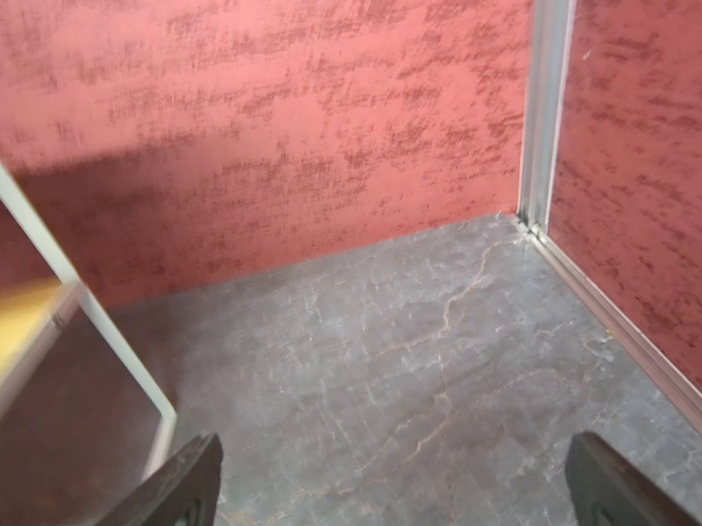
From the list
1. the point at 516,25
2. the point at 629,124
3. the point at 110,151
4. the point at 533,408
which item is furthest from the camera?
the point at 110,151

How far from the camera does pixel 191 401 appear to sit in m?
0.388

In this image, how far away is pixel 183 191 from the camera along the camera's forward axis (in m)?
0.481

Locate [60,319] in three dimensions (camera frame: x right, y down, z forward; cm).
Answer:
(-18.4, 3.3, 25.6)

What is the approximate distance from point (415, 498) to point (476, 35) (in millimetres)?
450

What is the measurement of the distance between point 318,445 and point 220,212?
0.309 meters

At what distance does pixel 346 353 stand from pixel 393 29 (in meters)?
0.340

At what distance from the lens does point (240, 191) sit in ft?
1.603

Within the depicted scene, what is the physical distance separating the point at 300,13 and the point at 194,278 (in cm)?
35.4

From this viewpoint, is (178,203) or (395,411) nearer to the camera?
(395,411)

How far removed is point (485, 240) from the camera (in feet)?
1.585

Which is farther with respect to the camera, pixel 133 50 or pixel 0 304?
pixel 133 50

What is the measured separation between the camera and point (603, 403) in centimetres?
29.0

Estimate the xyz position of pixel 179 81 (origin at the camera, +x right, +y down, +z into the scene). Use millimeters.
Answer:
(-184, -185, 413)

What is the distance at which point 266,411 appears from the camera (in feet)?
1.178

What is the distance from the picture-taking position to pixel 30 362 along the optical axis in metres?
0.228

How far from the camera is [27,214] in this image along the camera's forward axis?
9.95 inches

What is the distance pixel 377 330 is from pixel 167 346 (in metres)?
0.246

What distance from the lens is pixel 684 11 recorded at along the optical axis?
25.6cm

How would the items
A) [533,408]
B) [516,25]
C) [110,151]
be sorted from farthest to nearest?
[110,151] → [516,25] → [533,408]

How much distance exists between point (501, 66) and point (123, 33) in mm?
419

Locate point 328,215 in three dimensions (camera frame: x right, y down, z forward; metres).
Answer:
(-0.029, -0.064, 0.521)

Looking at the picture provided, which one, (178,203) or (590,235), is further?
(178,203)
